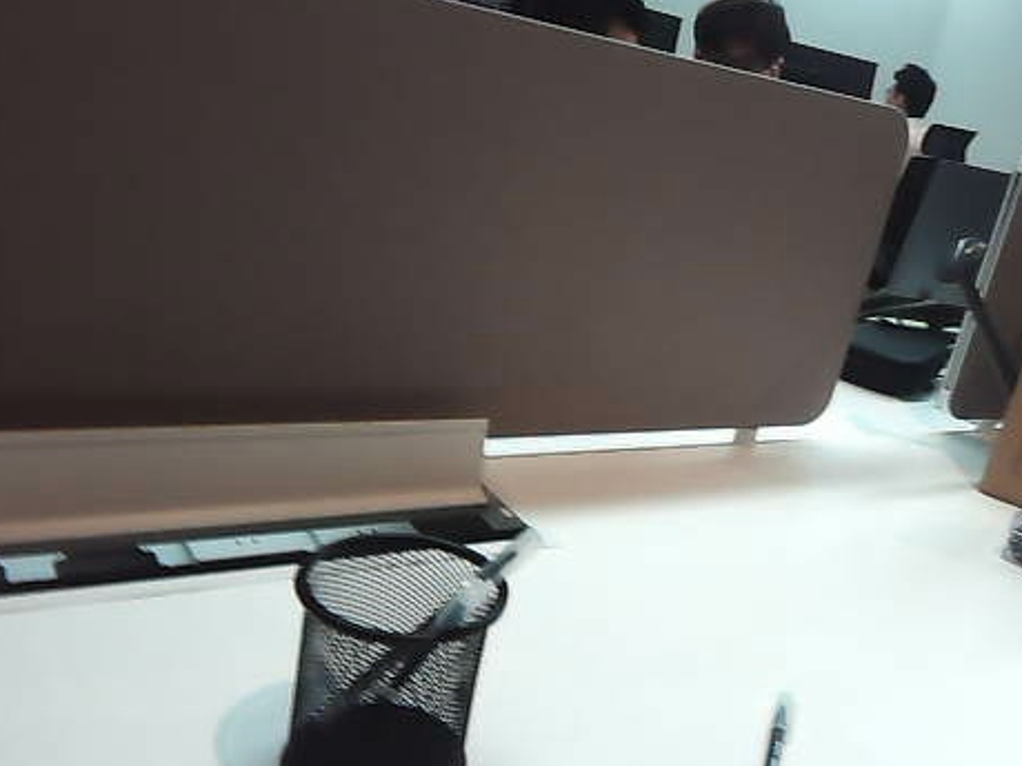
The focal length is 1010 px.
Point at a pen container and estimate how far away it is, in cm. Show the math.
Location: (374, 753)
Edge pixels: (299, 672), (472, 687)
Size in the image = sqrt((472 - 299)^2 + (687 - 672)^2) = 174 px
Real size ≈ 7.3 cm
Distance = focal length * real size / size in the image = 1010 * 7.3 / 174 = 42.4 cm
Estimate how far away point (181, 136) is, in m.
0.61
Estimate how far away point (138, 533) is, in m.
0.62
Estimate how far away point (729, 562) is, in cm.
75.2
